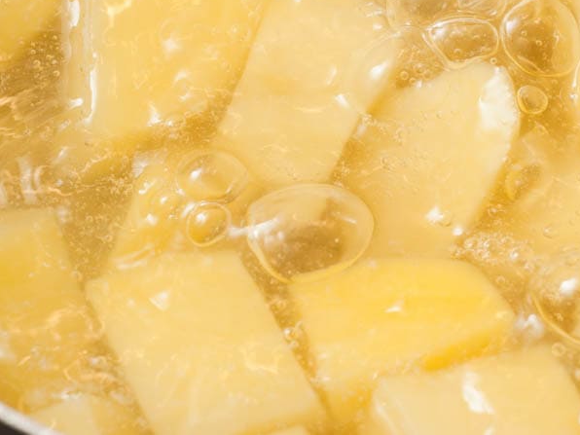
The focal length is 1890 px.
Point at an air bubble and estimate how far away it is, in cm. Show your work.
Pixel: (308, 231)
Edges: (246, 237), (374, 224)
Apparent span = sqrt((374 - 246)^2 + (237 - 224)^2) = 129 px
True span: about 2.1 cm
Distance from the camera = focal length * true span / apparent span = 1890 * 2.1 / 129 = 30.8 cm
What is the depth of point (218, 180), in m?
0.313
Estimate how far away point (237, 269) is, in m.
0.304
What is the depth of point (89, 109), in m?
0.319
